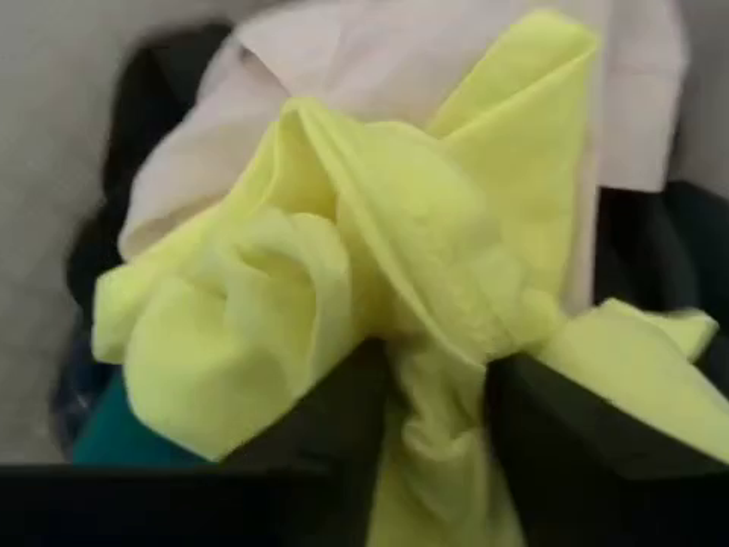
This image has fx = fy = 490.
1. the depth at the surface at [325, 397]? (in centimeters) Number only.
7.7
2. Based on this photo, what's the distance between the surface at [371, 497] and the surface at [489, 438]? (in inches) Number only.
1.2
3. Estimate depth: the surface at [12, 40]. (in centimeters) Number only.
19.2
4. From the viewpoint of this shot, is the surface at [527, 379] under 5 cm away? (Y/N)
N.
